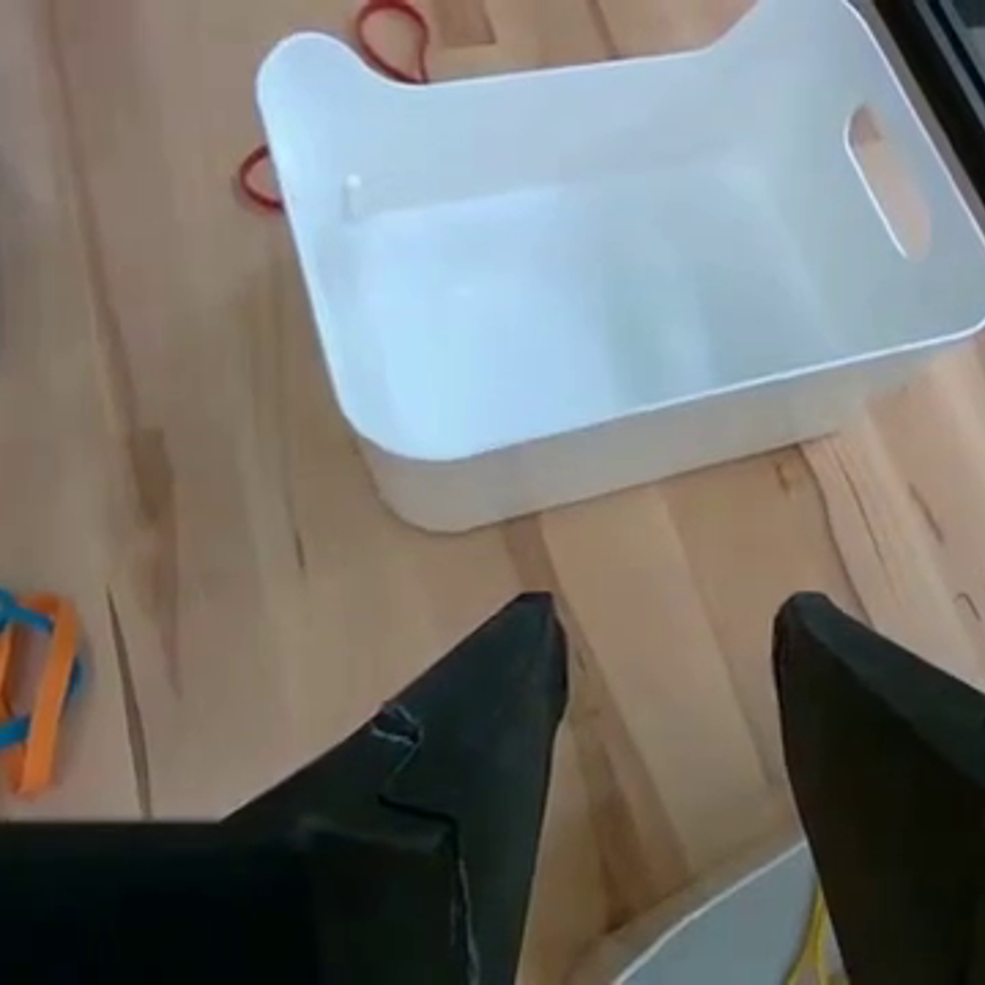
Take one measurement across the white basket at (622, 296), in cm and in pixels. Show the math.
True size ≈ 20.6 cm
Edge pixels: (313, 301), (926, 136)
Size in the image = sqrt((926 - 313)^2 + (301 - 136)^2) = 635 px
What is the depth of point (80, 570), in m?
0.27
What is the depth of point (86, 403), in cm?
28.4
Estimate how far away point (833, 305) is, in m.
0.34
